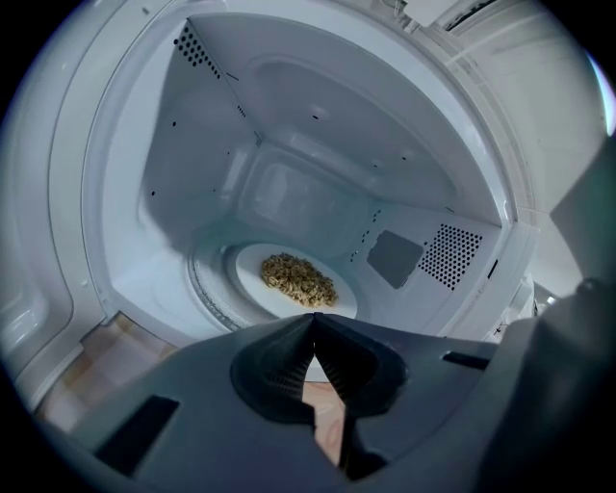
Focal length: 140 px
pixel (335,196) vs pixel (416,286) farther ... pixel (335,196)
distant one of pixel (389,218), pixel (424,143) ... pixel (389,218)
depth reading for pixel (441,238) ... 147 millimeters
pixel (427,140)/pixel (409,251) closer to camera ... pixel (427,140)
